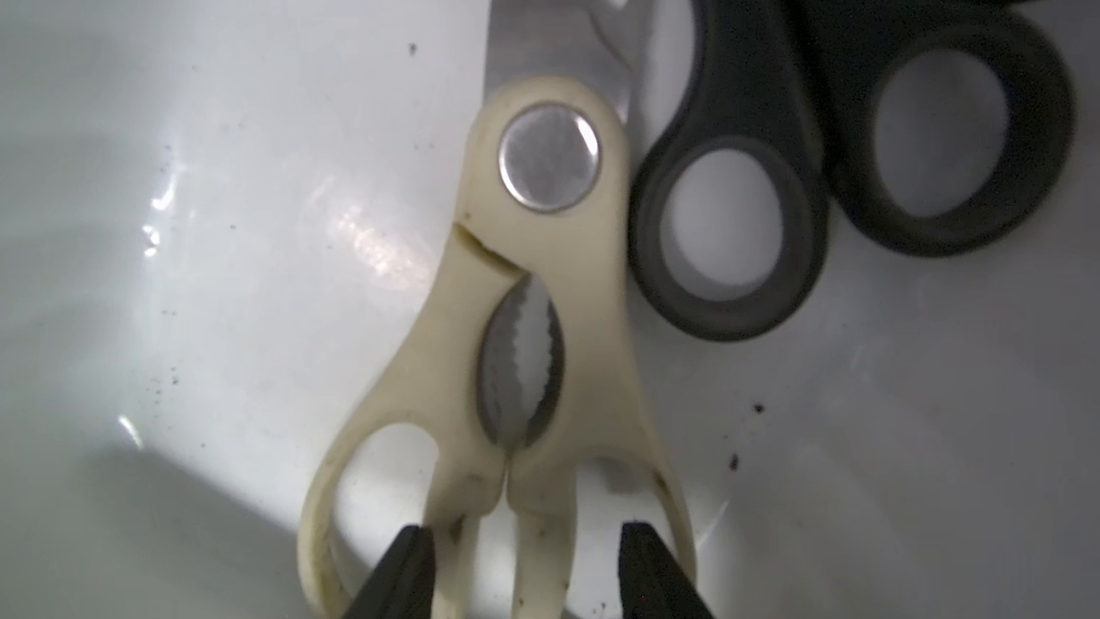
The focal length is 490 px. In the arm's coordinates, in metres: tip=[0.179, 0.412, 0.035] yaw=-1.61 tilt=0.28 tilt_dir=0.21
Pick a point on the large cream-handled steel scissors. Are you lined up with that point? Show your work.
Large cream-handled steel scissors: at (601, 346)
Going straight down, the gripper lands at: (526, 545)
Offset right in the picture ≈ 0.013 m
Offset up in the picture ≈ 0.042 m
Picture right, in the arm's axes = (cos(yaw), sin(yaw)) = (cos(-1.61), sin(-1.61)) = (-0.039, -0.999)
Picture up, in the arm's axes = (-sin(yaw), cos(yaw)) = (0.999, -0.039)
Move = offset right × picture right + offset up × picture up = 0.013 × (-0.039, -0.999) + 0.042 × (0.999, -0.039) = (0.041, -0.015) m
Goal = tip + move = (0.179, 0.412) + (0.041, -0.015) = (0.220, 0.397) m
Distance to move = √(0.041² + (-0.015)²) = 0.044 m
Lined up (within 0.02 m)? 0.044 ≥ 0.02, so no
